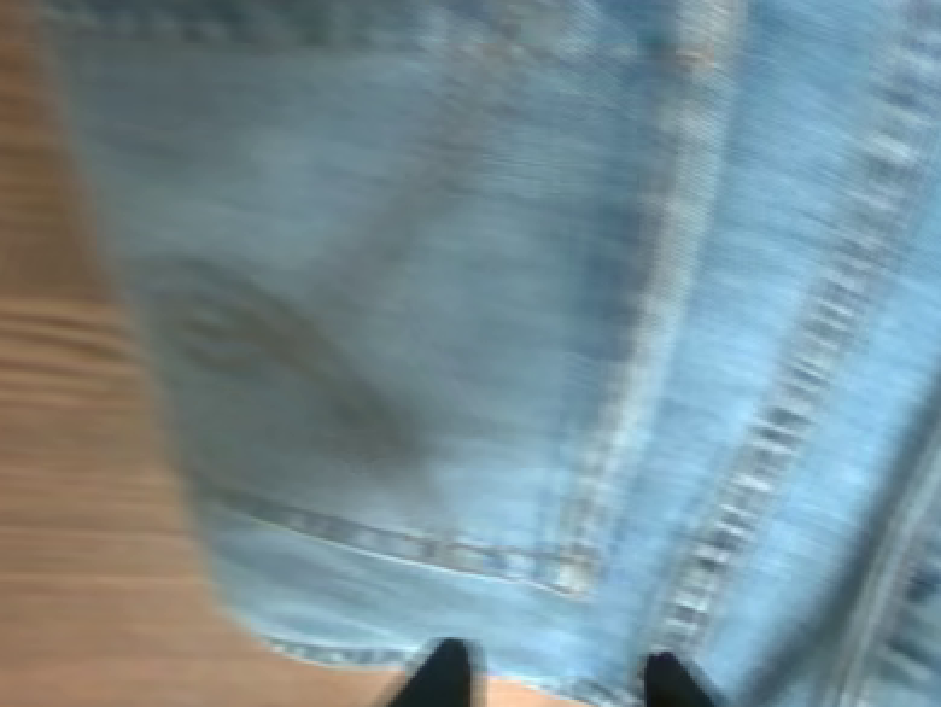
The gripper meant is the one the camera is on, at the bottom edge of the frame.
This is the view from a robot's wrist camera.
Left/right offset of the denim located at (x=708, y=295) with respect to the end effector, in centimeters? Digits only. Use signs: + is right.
4.1

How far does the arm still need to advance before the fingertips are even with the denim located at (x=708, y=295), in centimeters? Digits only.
13.9

